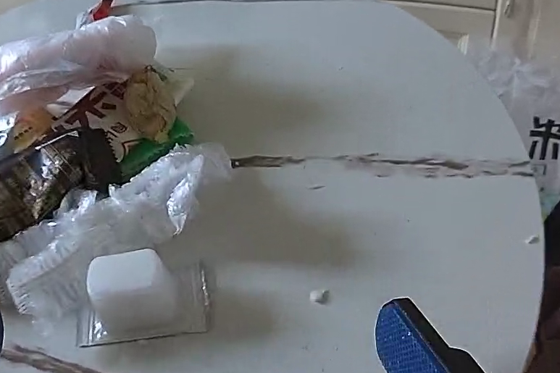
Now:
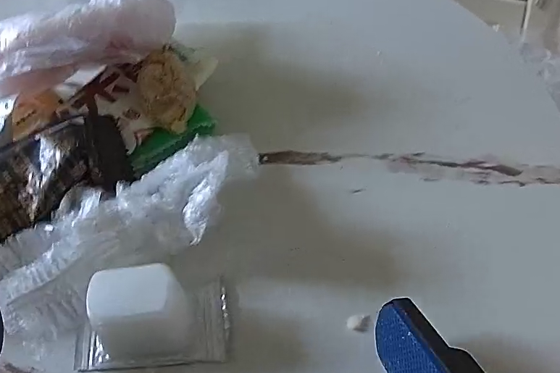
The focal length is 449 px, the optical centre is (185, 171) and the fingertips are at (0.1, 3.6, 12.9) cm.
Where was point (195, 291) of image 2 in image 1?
[179, 273]
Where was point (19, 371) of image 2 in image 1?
[26, 351]
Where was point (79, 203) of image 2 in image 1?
[77, 202]
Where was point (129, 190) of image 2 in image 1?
[119, 190]
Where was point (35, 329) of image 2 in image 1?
[43, 308]
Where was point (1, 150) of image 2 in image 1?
[5, 160]
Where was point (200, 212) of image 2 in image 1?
[181, 205]
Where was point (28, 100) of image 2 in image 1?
[25, 117]
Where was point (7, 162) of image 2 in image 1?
[11, 170]
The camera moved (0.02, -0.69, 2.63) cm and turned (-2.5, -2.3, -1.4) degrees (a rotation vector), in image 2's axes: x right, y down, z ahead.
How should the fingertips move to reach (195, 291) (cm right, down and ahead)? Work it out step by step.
Same point in image 1: (179, 273)
Lens distortion: small
Without the rotation = (179, 273) rotated by (2.5, 2.3, 1.4) degrees = (195, 253)
Shift in y = 253 - 291 = -38 px
Pixels from centre = 253 - 171 = 82 px
Depth = (focal length · move down - pixels from centre · move ahead) / shift = (449 · (-0.69) - 82 · 2.63) / (-38) = (-309.81 - 215.66) / (-38) = -525.47 / (-38) = 13.8 cm
Right of the camera = (x - centre x) · depth / focal length = (195 - 185) · 13.8 / 449 = 0.3 cm
Down from the camera = (y - centre y) · depth / focal length = (291 - 171) · 13.8 / 449 = 3.7 cm
From the fingertips = (right, down, depth) - fingertips = (0.3, 3.7, 13.8) - (0.1, 3.6, 12.9) = (0.2, 0.1, 0.9) cm
Between the fingers? maybe
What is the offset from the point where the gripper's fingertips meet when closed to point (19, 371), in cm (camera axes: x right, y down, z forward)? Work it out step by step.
Same point in image 1: (26, 351)
Lens distortion: too large to triangulate
Depth by eye ≈ 13.3 cm
Right of the camera ≈ -5.6 cm
Down from the camera ≈ 6.8 cm
From the fingertips = (right, down, depth) - fingertips = (-5.6, 6.8, 13.3) - (0.1, 3.6, 12.9) = (-5.7, 3.2, 0.4) cm
Between the fingers? no
